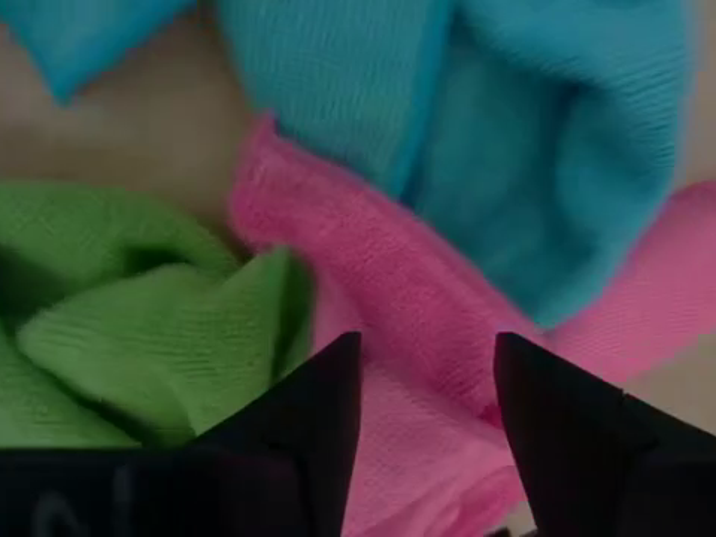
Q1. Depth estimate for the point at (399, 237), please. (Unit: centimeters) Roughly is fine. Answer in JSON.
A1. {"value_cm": 12}

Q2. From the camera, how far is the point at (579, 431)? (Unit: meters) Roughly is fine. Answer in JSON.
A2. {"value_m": 0.07}

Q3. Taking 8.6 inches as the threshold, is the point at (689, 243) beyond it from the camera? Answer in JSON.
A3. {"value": false}

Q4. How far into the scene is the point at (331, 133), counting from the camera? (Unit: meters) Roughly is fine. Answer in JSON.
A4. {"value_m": 0.12}

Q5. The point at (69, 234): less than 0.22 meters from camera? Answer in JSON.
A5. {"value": true}

